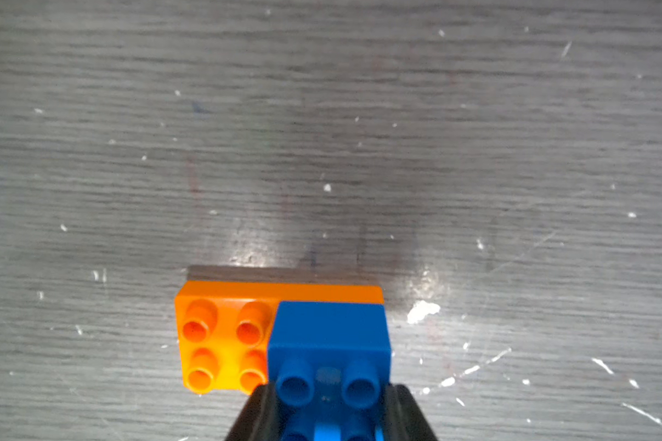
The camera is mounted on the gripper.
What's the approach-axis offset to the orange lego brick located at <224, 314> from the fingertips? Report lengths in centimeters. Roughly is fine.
Close to 2 cm.
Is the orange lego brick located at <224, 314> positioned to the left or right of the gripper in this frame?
Confirmed: left.
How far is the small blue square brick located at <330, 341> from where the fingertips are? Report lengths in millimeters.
That's about 19 mm.
